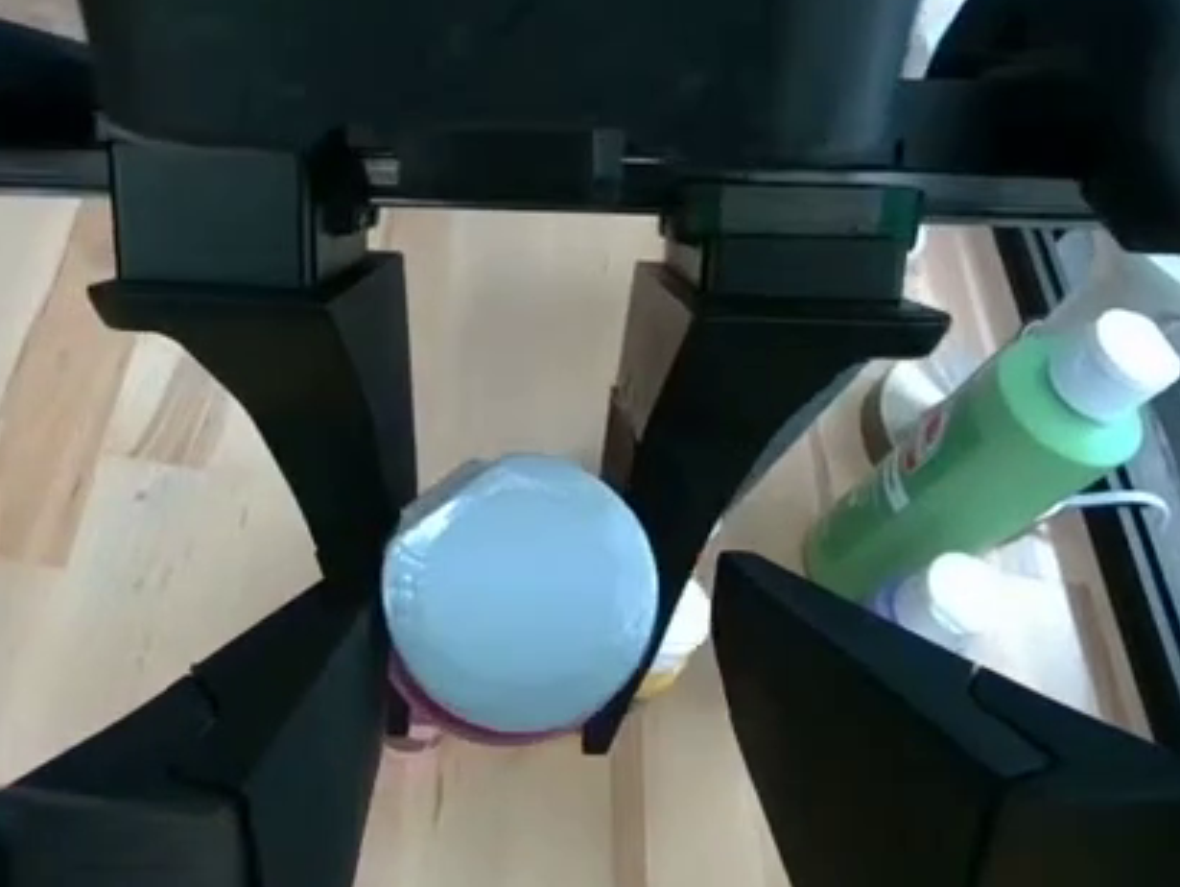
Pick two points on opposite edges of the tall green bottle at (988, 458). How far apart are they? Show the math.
Real size ≈ 5.0 cm
Edges: (947, 398), (1032, 522)
Size in pixels = √((1032 − 947)² + (522 − 398)²) = 150 px
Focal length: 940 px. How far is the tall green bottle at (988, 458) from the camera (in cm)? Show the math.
Depth = focal length × real size / size in pixels = 940 × 5.0 / 150 = 31.3 cm
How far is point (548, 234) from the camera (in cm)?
47.8
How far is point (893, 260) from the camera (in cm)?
11.0
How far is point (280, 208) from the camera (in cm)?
10.6
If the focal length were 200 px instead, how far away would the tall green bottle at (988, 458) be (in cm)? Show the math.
Depth = focal length × real size / size in pixels = 200 × 5.0 / 150 = 6.7 cm
